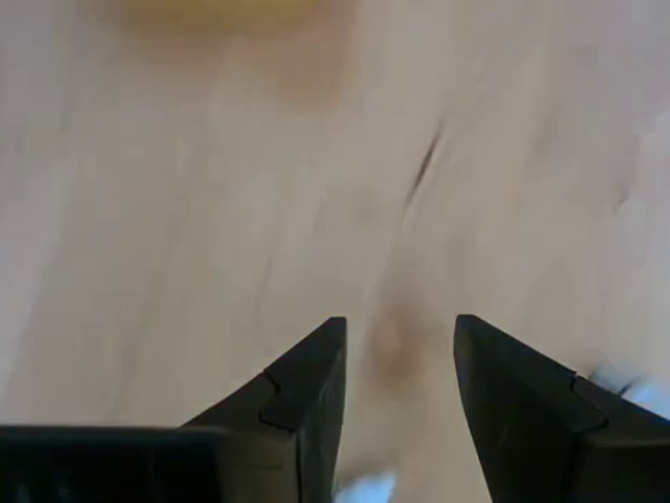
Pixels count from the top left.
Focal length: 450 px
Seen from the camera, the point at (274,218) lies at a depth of 19.9 centimetres.
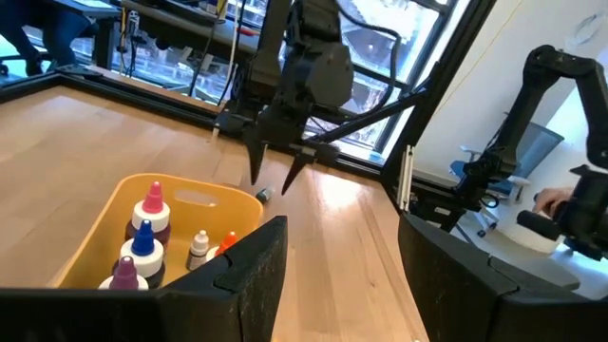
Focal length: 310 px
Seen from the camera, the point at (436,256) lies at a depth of 7.8 centimetres.
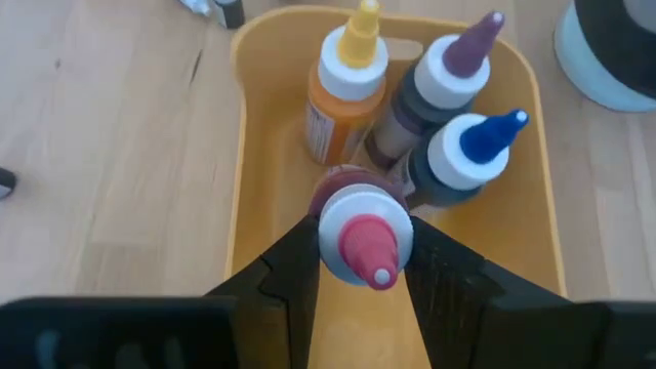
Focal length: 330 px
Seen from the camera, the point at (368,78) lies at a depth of 13.0 centimetres.
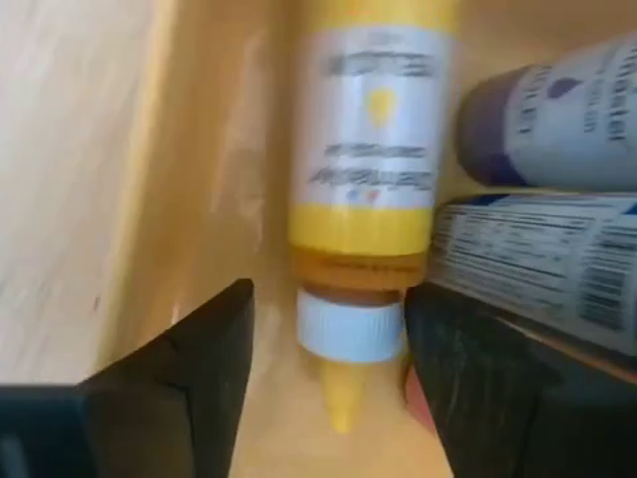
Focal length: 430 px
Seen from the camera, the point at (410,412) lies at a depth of 13.1 centimetres.
